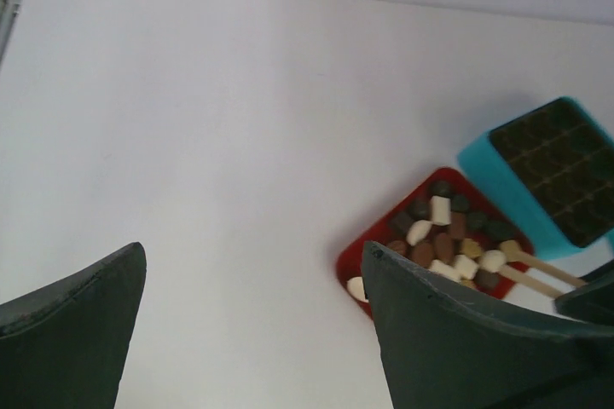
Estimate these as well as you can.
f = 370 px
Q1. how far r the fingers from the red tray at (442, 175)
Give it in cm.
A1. 43.4 cm

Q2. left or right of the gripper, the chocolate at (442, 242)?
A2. right

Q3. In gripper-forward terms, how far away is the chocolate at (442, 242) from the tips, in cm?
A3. 17.2 cm

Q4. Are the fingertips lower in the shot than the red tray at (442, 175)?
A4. yes

